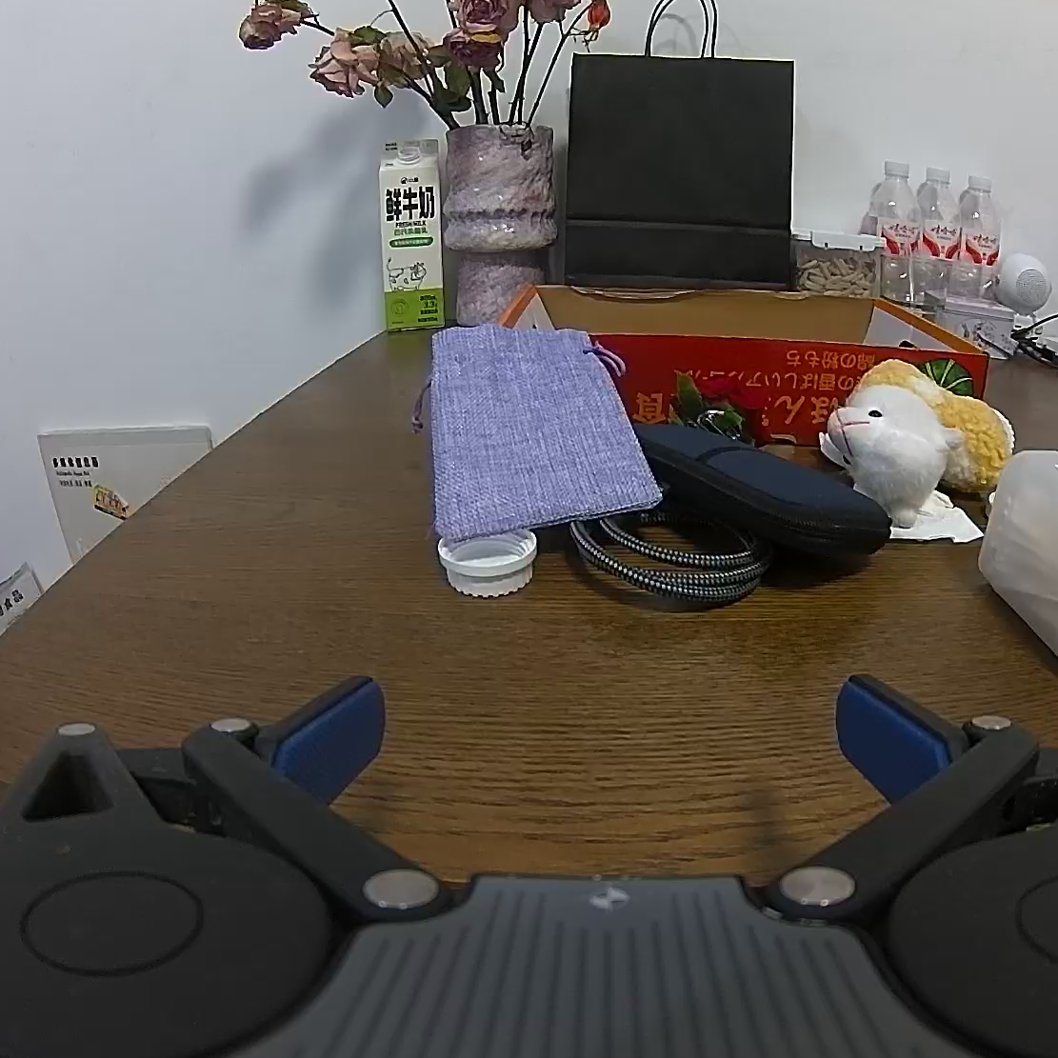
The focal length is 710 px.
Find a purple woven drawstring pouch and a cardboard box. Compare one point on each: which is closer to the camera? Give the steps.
Purple woven drawstring pouch: pixel (534, 442), depth: about 33.2 cm
Cardboard box: pixel (799, 348), depth: about 42.1 cm
Compare the depths: 33.2 < 42.1
Closer to the camera: purple woven drawstring pouch
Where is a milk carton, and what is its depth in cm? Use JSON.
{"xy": [408, 171], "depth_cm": 75.0}
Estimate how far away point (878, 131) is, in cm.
78.9
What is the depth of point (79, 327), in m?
0.93
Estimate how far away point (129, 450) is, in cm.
100.9
